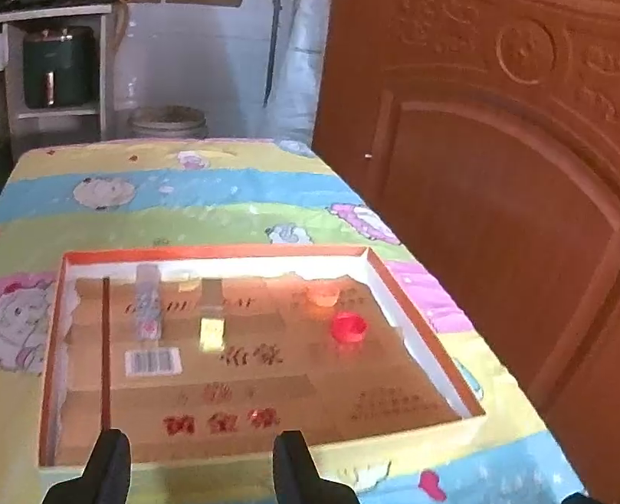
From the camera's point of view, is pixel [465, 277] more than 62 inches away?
No
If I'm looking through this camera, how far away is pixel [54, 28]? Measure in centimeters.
Approximately 134 centimeters
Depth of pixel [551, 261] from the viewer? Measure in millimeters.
Approximately 606 millimeters
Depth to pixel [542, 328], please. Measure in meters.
Approximately 0.63 meters
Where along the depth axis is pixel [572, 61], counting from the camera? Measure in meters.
Approximately 0.51 meters
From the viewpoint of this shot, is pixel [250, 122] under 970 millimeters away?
No
